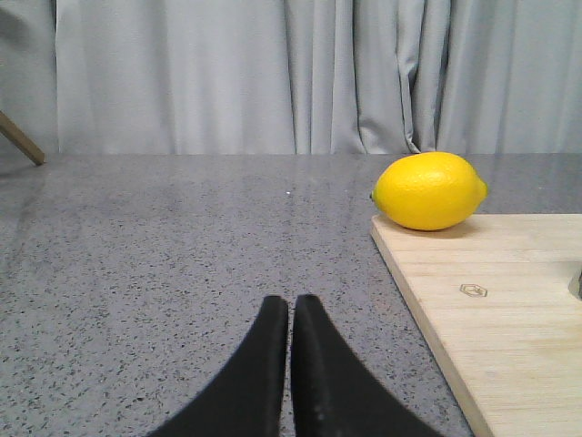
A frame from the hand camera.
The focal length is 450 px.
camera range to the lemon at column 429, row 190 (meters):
0.358
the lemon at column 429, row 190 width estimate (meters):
0.075
